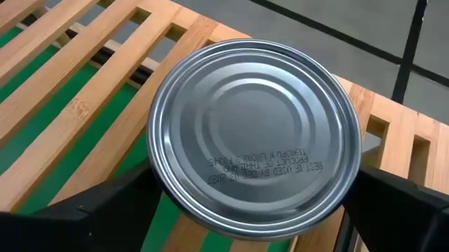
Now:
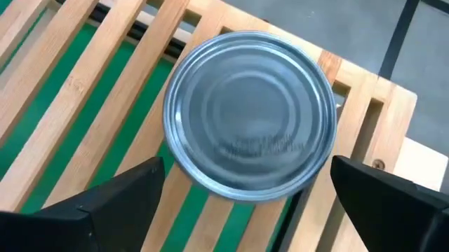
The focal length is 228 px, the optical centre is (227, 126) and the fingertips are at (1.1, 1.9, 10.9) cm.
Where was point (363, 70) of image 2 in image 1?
[399, 105]
